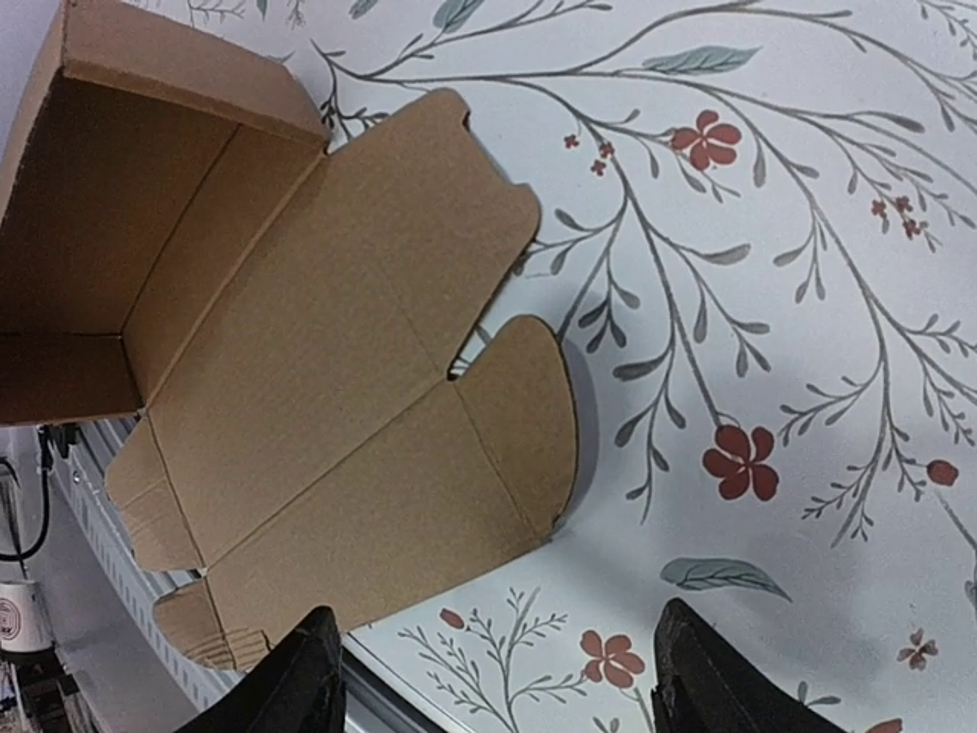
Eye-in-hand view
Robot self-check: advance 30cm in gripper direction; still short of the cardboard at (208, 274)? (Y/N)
N

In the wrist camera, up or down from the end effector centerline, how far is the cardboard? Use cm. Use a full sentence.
To line the gripper up with the cardboard in its own frame, it must move 3.9cm up.

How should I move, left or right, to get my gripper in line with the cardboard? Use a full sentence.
To grasp the cardboard, the jaws have to slide left.

